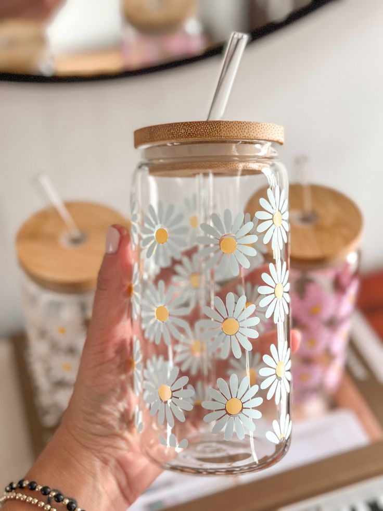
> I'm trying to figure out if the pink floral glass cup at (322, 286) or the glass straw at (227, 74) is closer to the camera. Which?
the glass straw
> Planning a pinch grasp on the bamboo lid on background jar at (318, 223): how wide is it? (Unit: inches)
2.9in
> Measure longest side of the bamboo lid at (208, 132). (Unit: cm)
6.5cm
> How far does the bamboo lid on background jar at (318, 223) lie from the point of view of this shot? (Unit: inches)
18.4in
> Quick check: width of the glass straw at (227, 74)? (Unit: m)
0.007m
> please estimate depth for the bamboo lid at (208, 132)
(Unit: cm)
31.8cm
